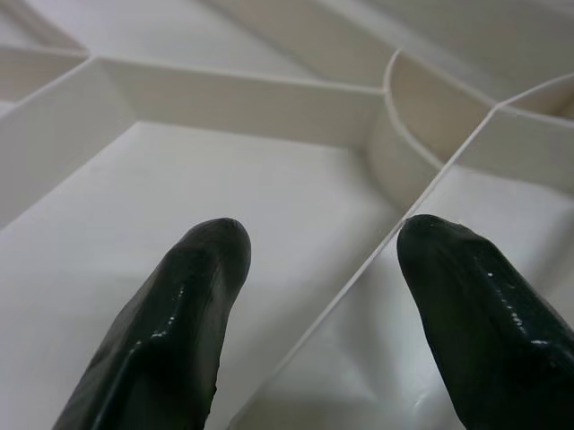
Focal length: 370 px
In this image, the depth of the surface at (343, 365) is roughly 4 inches.
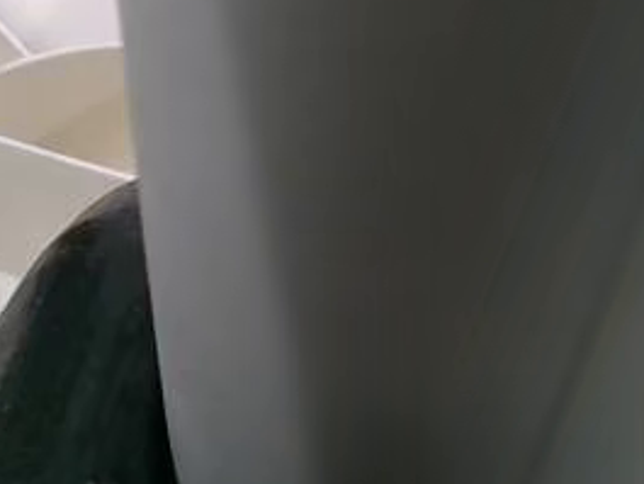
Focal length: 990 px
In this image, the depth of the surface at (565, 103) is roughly 2 inches.
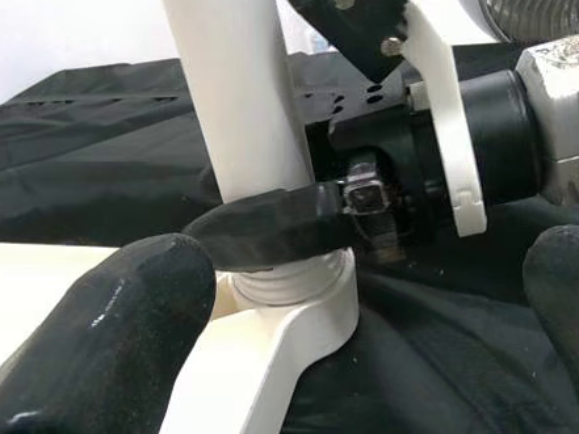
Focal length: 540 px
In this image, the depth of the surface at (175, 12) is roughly 7 inches.
